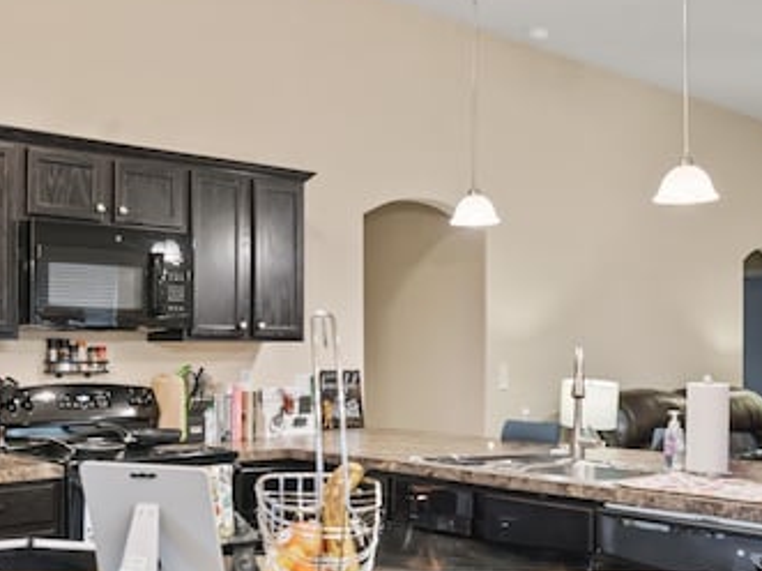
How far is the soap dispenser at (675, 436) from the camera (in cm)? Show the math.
Edges: (674, 410), (674, 470)
Real span ≈ 20.5 cm
Span in pixels = 470 - 410 = 60 px
Focal length ≈ 1020 px
Distance from the camera = focal length * real span / span in pixels = 1020 * 20.5 / 60 = 348.5 cm
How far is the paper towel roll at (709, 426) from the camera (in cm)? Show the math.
Edges: (708, 378), (706, 474)
Real span ≈ 30.8 cm
Span in pixels = sqrt((708 - 706)^2 + (474 - 378)^2) = 96 px
Distance from the camera = focal length * real span / span in pixels = 1020 * 30.8 / 96 = 327.2 cm
